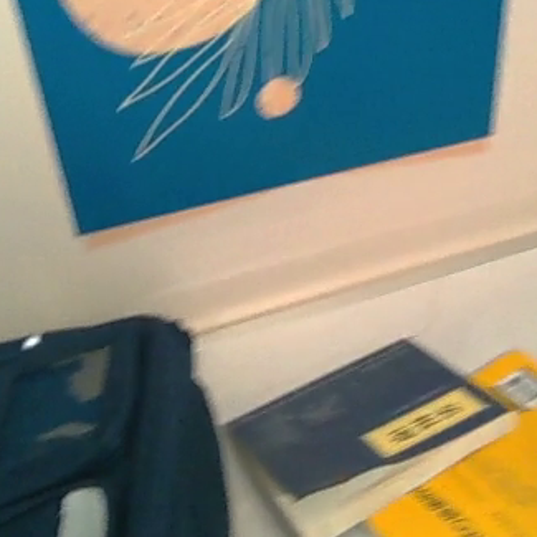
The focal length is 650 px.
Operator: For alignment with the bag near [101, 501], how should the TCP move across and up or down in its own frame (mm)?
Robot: left by 104 mm, then down by 234 mm
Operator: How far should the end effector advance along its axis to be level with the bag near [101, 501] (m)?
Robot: 0.180 m
